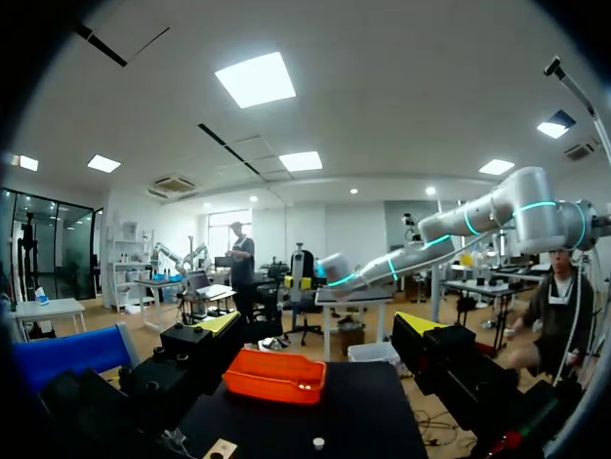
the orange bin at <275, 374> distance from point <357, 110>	2.4 m
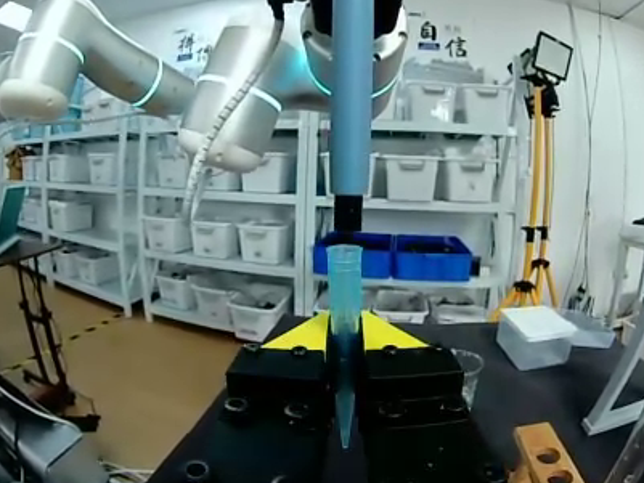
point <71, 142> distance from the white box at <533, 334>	3.8 m
